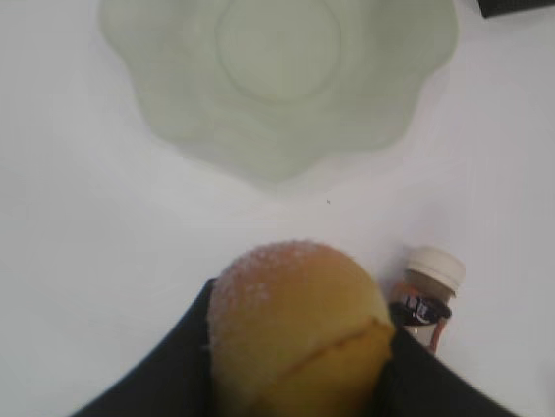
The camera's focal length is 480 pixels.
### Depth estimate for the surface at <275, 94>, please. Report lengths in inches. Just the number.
13.1

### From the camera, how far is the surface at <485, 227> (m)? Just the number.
0.333

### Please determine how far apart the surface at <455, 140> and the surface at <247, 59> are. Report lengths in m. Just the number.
0.157

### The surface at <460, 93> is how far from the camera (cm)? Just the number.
34.4

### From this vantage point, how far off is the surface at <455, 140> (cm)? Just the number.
34.0

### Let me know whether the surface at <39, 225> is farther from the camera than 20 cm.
yes

